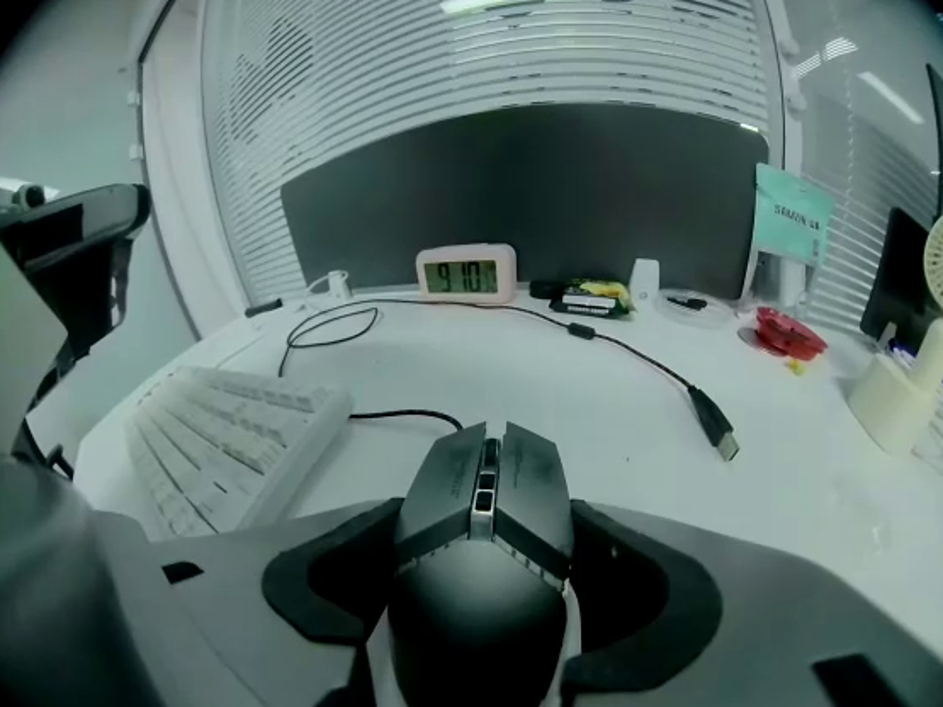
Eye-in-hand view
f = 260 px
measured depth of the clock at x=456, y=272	33 cm
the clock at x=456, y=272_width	8 cm
